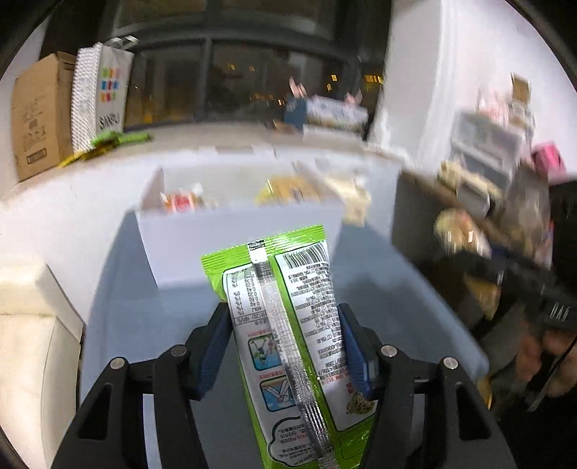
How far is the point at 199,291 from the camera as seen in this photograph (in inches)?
11.60

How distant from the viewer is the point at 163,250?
260mm

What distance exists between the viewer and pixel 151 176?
430mm

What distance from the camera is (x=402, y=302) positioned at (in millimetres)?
325

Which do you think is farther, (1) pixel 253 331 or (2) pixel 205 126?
(2) pixel 205 126

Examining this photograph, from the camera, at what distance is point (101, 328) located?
0.208 meters

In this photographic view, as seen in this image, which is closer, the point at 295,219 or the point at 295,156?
the point at 295,219

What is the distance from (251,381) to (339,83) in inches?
49.88

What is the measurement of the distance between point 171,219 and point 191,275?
0.099m

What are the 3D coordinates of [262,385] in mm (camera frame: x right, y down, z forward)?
(-10, 64, 91)

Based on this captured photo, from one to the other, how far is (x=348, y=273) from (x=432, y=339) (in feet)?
0.602

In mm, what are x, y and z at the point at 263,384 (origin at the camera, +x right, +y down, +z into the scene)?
(-10, 64, 91)

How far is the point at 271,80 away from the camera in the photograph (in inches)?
31.96

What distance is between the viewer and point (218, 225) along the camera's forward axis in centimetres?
26.7

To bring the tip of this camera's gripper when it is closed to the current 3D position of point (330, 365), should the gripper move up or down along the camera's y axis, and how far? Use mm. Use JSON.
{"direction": "down", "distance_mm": 20}

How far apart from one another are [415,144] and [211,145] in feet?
2.303

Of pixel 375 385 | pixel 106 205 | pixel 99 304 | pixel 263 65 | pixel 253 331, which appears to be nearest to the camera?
pixel 375 385

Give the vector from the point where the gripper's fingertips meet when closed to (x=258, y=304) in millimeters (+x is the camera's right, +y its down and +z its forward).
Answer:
(-13, -7, -20)

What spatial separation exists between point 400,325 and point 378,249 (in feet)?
0.620

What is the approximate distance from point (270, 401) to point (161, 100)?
1098 mm

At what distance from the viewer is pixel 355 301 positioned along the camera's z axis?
1.041 feet

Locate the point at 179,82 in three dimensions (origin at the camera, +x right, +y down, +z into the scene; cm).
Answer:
(-45.7, -72.9, 68.0)

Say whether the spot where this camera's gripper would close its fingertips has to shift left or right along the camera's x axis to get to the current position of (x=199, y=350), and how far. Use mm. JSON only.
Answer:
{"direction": "left", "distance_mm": 33}

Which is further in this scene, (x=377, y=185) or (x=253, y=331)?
(x=377, y=185)

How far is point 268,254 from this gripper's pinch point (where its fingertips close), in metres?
0.034

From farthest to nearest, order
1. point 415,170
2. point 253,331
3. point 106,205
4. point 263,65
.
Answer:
1. point 263,65
2. point 415,170
3. point 106,205
4. point 253,331

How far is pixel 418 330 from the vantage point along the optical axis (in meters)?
0.280
